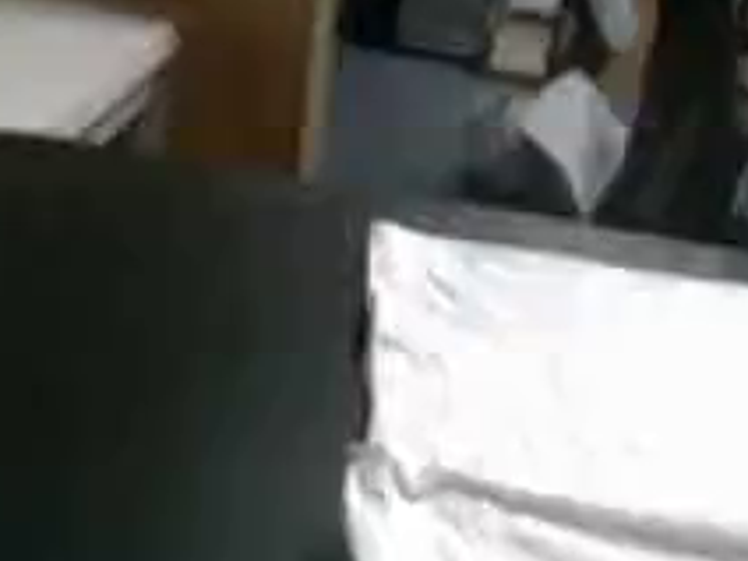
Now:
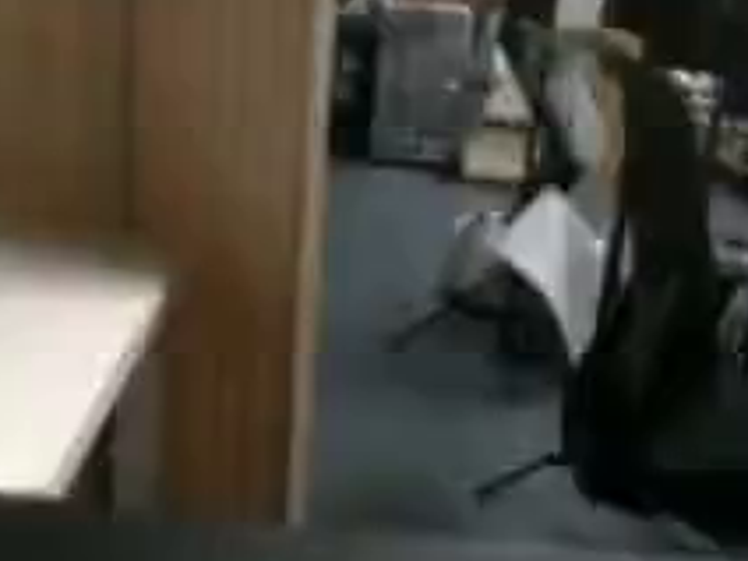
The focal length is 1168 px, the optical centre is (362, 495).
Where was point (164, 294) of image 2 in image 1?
[172, 34]
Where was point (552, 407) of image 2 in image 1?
hidden
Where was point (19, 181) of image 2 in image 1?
out of view
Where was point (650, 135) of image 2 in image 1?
out of view
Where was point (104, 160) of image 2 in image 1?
out of view
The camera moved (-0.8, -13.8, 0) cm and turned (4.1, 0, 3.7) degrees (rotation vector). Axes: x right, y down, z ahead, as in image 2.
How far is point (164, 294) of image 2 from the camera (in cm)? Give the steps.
In image 1: (172, 34)
Lens distortion: small
Corrected for the turn = (172, 34) rotated by (-4.1, 0, -3.7) degrees = (151, 141)
Parallax in y = 141 − 294 = -153 px
Pixels from centre = 141 − 495 = -354 px
Depth = (focal length × move down − pixels from centre × move ahead) ÷ parallax = (1168 × (-13.8) − (-354) × 0) ÷ (-153) = (-16118.4 − 0) ÷ (-153) = -16118.4 ÷ (-153) = 105.3 cm
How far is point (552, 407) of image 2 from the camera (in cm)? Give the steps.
In image 1: hidden, so can't triangulate
Estimated depth ≈ 328.3 cm
